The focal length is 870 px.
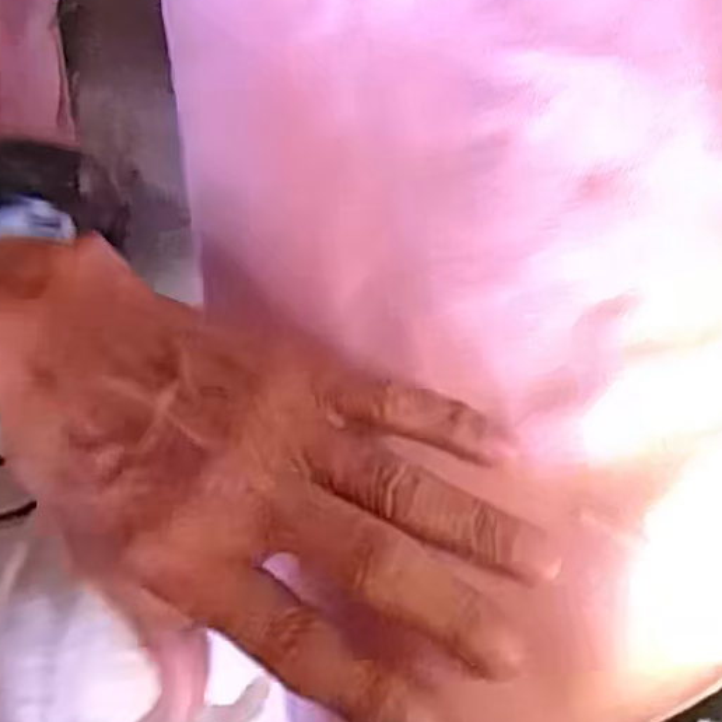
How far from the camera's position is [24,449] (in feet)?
0.893

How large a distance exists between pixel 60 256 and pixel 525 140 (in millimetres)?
159

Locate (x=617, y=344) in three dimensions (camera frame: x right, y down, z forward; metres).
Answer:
(0.083, -0.007, 0.279)

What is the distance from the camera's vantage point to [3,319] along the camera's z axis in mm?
269

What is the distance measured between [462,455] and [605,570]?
0.050m

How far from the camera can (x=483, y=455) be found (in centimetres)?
26.9

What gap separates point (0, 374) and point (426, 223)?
139mm

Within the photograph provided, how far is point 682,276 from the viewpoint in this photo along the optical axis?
0.281m

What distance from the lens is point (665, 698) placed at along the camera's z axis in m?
0.253

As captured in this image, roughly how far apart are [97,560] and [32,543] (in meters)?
0.187

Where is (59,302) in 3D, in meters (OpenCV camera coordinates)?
(-0.087, -0.020, 0.268)

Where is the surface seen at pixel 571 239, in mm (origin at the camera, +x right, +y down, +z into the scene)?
(72, -42, 289)

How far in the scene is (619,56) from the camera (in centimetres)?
30.2

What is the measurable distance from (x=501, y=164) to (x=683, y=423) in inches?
4.11

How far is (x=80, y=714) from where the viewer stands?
1.390 ft

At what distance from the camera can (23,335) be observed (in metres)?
0.268

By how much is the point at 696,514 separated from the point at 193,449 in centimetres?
14.4

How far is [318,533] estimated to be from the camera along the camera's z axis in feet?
0.798
